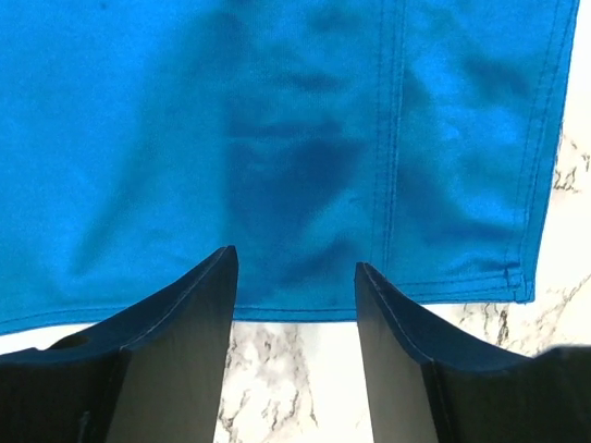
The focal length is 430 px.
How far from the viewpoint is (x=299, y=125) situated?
0.161 meters

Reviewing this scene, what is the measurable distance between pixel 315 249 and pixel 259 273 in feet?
0.087

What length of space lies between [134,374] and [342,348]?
0.144 metres

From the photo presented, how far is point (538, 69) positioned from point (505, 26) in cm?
2.0

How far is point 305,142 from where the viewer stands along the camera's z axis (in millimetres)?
163

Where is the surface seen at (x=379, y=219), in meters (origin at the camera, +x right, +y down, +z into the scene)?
(0.034, -0.001, 0.174)

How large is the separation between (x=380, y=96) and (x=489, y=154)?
1.90 inches

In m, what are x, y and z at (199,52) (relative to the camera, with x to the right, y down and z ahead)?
(-0.034, -0.060, 0.152)

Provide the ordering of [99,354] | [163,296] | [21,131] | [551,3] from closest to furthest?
[99,354], [163,296], [551,3], [21,131]

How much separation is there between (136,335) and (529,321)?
0.179 m

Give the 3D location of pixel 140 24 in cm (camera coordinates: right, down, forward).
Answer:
(-5.4, -6.9, 14.9)

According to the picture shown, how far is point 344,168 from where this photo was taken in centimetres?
16.6

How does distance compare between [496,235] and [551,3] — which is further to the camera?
[496,235]

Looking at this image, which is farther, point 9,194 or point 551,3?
point 9,194

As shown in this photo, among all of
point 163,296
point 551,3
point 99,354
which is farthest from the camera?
point 551,3

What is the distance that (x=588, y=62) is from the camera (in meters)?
0.150

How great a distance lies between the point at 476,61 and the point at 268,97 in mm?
76

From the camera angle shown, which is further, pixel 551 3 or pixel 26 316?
pixel 26 316

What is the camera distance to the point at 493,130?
15.8 cm

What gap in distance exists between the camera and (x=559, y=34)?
144mm

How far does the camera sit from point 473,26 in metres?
0.145

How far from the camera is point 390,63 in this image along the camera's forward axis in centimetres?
15.1

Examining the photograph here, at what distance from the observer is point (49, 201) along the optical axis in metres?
0.175
